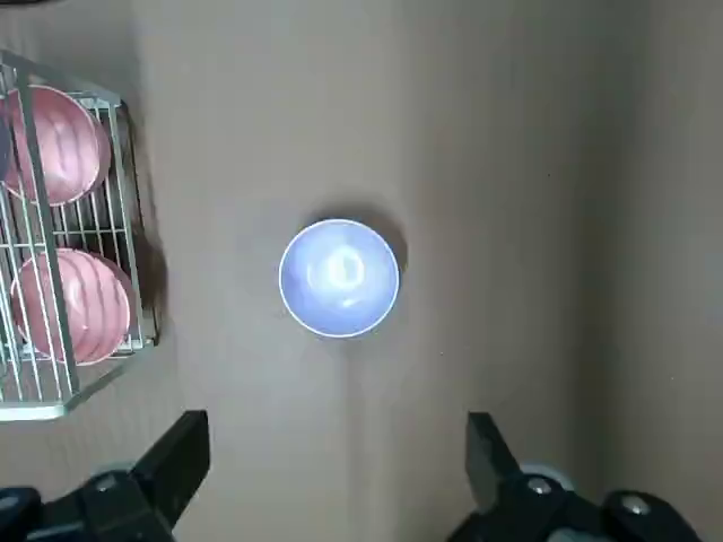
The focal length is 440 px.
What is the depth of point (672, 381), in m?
0.563
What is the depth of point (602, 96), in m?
0.504
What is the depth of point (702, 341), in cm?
55.4
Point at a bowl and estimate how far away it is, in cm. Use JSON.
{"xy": [337, 270], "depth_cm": 53.5}
